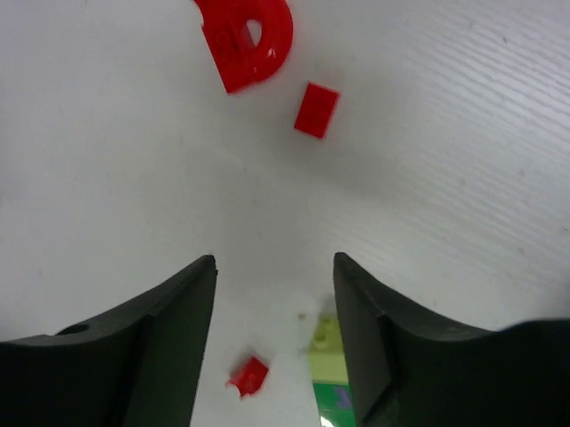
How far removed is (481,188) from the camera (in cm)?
17.0

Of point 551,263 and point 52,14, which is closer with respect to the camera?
point 551,263

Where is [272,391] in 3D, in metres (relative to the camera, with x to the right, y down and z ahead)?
(-0.011, 0.127, 0.253)

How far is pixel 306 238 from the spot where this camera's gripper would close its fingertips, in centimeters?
5.9

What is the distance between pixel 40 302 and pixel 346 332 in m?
0.292

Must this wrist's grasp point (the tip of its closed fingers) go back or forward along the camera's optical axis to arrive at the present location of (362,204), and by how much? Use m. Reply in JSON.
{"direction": "forward", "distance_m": 0.040}

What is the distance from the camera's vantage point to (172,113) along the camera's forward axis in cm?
20.4

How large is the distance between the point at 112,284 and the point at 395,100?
23.3cm

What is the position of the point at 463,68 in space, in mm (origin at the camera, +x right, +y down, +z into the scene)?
(79, -66, 156)

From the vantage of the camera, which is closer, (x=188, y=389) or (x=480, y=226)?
(x=188, y=389)

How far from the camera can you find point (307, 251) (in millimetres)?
208

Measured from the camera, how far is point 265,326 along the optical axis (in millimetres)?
235

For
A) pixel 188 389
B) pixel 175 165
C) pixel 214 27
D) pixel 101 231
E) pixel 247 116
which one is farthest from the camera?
pixel 101 231

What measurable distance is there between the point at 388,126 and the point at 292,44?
0.063 meters

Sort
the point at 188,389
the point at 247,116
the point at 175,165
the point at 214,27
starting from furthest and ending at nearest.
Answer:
the point at 175,165 > the point at 247,116 > the point at 214,27 > the point at 188,389

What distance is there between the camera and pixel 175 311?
0.095 m

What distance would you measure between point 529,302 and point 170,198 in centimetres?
21.2

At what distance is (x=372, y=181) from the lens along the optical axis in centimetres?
18.4

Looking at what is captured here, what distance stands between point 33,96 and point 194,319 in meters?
0.210

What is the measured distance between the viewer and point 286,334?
0.232 meters

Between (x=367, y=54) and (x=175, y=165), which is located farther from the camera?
(x=175, y=165)

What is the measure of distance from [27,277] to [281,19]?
0.287m

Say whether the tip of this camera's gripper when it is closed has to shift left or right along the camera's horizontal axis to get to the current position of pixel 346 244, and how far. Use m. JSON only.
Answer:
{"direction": "right", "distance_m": 0.039}

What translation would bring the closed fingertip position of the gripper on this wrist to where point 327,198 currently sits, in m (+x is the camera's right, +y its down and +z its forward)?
(0.027, -0.029, 0.045)

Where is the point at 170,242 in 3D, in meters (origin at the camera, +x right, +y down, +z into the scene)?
(-0.078, 0.018, 0.235)

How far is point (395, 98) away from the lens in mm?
168

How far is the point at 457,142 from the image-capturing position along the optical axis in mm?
166
